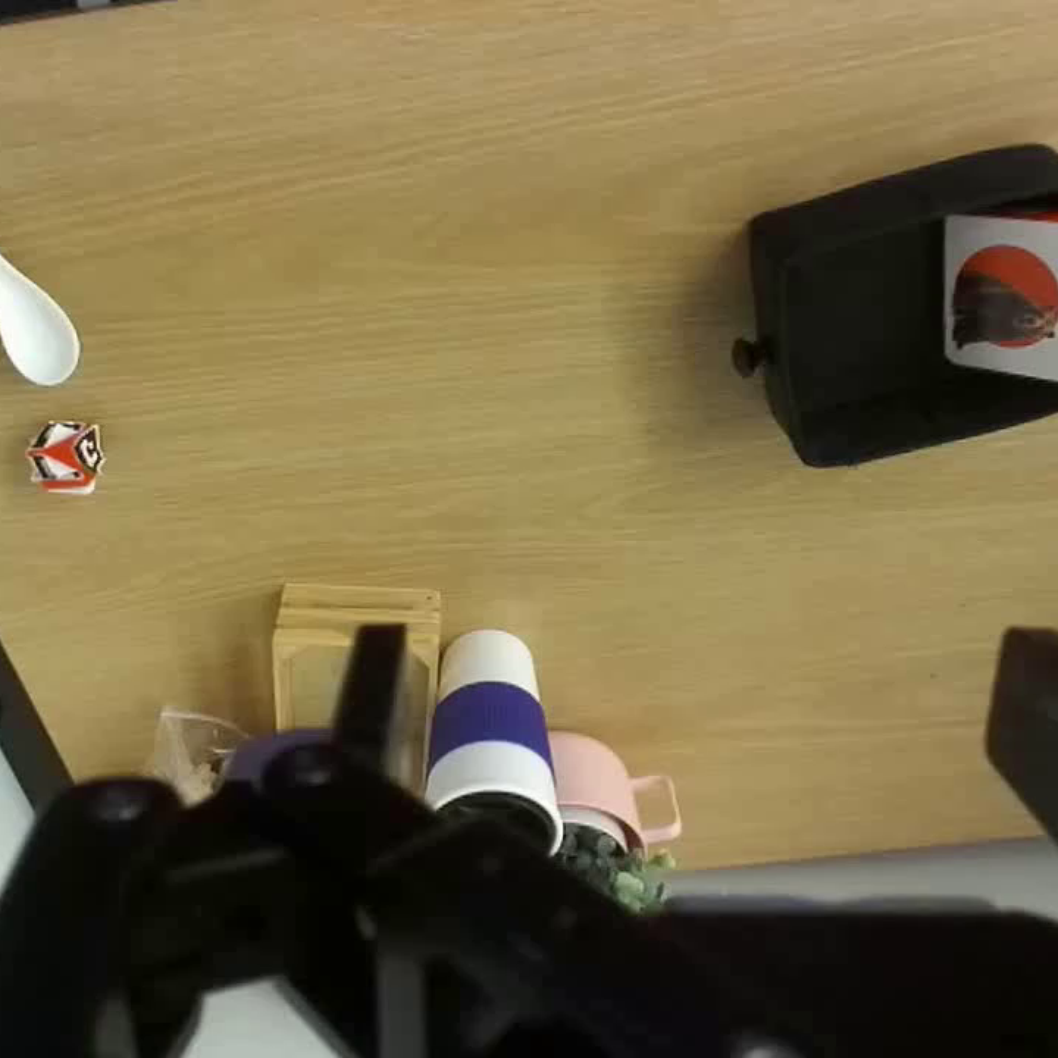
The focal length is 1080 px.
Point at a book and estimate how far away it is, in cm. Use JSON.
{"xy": [1045, 269], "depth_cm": 57.8}
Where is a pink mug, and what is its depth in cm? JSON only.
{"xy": [595, 783], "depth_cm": 83.3}
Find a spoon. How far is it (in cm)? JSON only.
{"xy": [40, 340], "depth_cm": 64.7}
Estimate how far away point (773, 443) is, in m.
0.71
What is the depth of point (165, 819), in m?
0.11
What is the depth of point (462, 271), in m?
0.64
